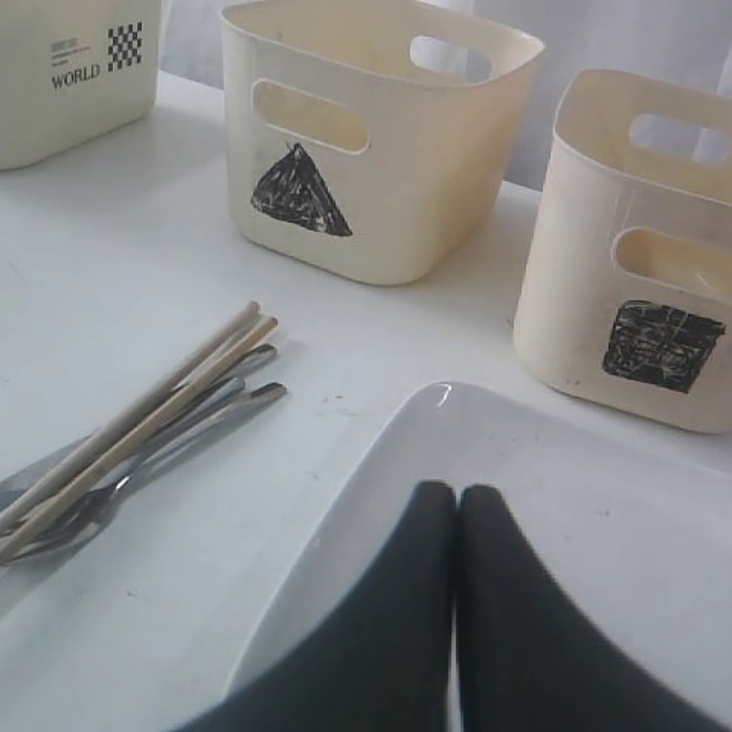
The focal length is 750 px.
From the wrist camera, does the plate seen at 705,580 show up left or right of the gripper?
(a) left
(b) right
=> b
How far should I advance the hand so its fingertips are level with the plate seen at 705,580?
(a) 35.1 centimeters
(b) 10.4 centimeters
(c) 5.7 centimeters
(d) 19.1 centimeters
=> d
